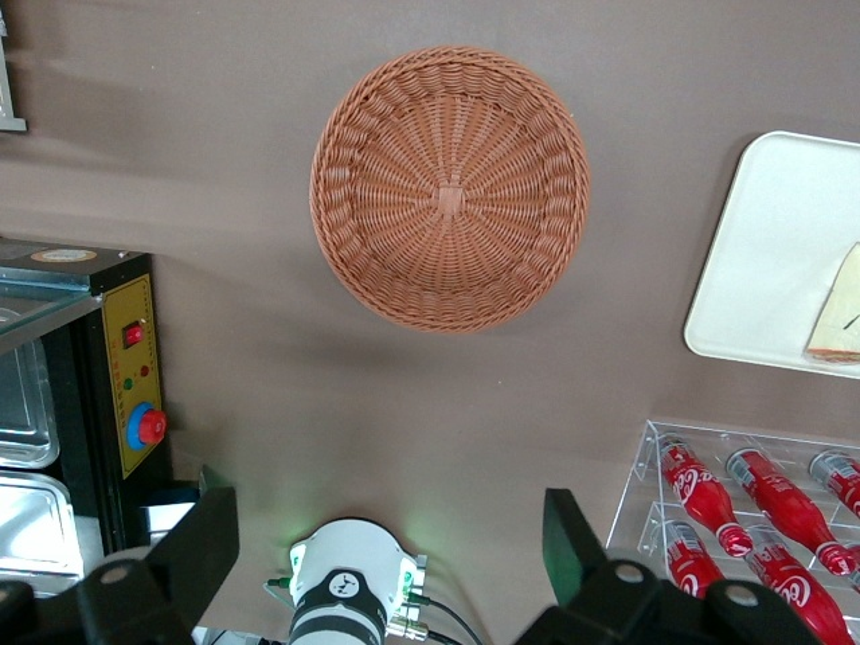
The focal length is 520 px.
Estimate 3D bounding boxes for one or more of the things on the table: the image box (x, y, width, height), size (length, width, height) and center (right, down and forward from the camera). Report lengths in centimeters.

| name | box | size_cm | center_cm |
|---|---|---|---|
| round wicker basket | [310, 47, 280, 285] | [28.4, 28.1, 5.7] | [2.1, -13.7, 57.6] |

